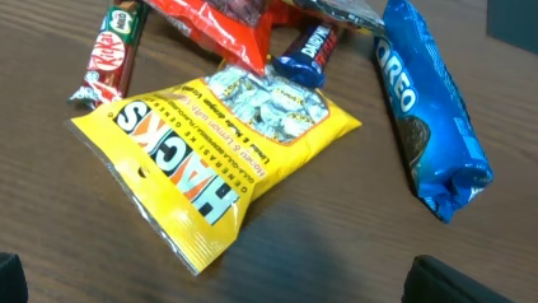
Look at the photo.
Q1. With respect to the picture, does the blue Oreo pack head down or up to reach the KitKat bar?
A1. up

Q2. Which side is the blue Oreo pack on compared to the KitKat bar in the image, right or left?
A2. right

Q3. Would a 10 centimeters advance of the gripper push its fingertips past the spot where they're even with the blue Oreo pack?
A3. no

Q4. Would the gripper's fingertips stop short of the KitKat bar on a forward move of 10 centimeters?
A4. yes

